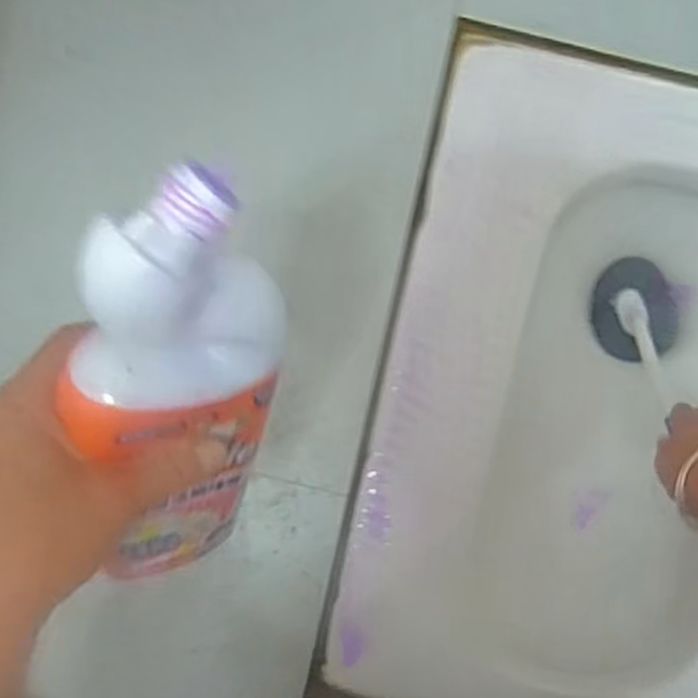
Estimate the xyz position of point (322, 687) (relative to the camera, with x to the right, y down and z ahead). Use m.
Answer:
(-0.025, 0.298, 0.646)

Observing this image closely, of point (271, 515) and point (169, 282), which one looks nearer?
point (169, 282)

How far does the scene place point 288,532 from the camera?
0.67 m

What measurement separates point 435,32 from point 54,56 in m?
0.31

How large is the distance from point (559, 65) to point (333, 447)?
1.194 feet

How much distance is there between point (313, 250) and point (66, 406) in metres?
0.40

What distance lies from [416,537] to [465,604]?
0.07 metres

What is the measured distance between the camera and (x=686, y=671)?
597 mm

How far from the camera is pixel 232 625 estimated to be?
2.161ft

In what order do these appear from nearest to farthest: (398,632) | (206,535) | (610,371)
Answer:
(206,535)
(398,632)
(610,371)

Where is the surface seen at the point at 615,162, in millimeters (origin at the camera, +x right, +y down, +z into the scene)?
(225, -150, 664)

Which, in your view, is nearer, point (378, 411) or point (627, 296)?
point (378, 411)

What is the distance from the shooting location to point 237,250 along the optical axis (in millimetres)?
733

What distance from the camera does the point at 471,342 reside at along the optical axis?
66.7cm

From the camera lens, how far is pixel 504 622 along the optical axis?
64.6cm

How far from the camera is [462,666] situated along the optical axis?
0.64 meters

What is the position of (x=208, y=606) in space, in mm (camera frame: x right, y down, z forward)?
(-120, 223, 660)

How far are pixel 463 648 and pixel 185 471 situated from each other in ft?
1.32

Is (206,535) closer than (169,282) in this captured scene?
No

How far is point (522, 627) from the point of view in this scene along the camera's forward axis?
64.4cm

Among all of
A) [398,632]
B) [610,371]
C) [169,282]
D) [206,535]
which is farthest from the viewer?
[610,371]

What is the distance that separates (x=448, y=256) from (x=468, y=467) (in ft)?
0.59

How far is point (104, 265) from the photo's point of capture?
0.28 meters
